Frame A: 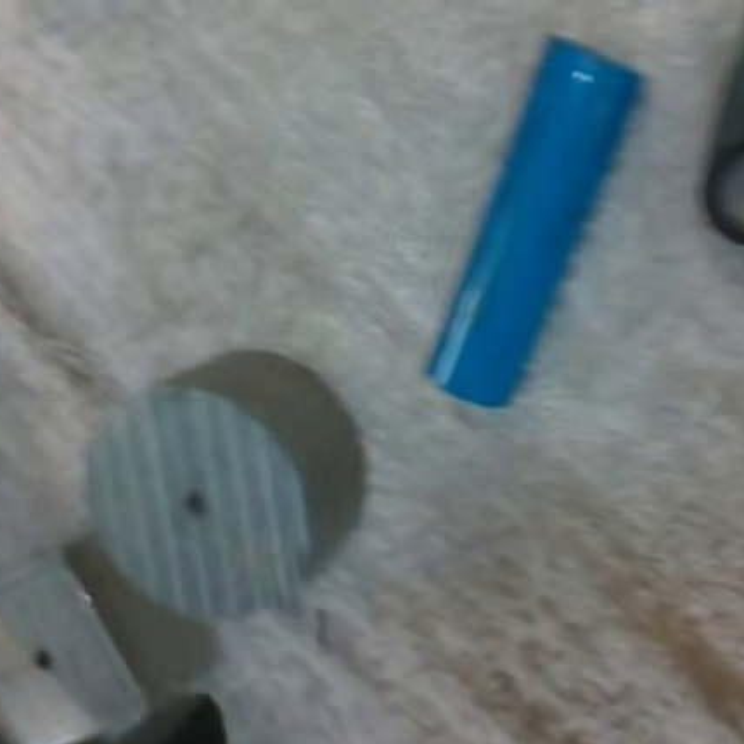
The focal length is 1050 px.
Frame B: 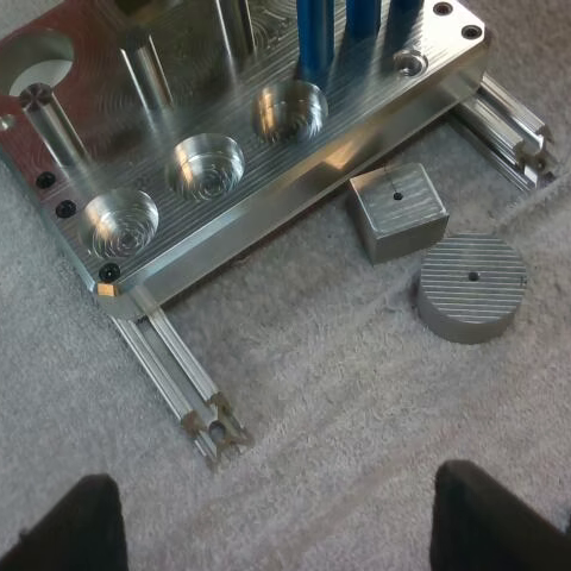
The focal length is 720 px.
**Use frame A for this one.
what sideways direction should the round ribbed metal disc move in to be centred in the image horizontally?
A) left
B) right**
B

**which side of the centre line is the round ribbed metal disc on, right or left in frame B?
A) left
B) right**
B

